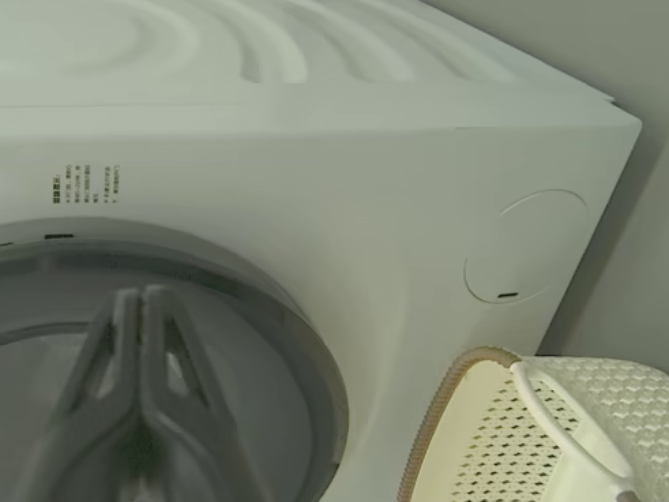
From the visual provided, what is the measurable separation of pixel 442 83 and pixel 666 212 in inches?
7.68

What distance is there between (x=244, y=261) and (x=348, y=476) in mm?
313

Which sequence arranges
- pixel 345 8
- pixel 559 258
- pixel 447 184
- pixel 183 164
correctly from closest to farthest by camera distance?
1. pixel 183 164
2. pixel 447 184
3. pixel 559 258
4. pixel 345 8

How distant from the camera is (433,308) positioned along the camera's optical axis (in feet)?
1.989

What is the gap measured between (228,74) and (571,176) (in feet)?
0.896

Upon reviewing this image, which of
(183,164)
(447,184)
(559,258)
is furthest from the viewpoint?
(559,258)

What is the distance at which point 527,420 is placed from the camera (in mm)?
667

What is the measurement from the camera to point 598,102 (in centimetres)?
60.3

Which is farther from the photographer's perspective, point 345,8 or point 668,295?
point 345,8

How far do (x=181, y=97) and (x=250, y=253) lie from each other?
0.407 ft

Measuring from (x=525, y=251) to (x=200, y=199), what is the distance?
283 mm

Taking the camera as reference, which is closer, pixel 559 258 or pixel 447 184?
pixel 447 184

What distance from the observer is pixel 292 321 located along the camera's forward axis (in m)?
0.505

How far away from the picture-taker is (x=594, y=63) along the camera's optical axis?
655 mm

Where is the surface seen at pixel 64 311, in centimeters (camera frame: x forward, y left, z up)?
(43.7, 18.3, -4.3)

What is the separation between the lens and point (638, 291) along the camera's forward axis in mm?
628

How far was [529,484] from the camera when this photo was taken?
713 mm

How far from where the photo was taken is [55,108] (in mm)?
411

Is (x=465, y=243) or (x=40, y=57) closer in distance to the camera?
(x=40, y=57)

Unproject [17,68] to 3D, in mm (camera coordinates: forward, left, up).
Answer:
(454, 231, 135)

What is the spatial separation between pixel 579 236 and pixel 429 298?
0.131m

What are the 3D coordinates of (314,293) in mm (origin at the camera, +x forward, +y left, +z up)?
(547, 18, -34)

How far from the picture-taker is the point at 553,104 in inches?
22.90
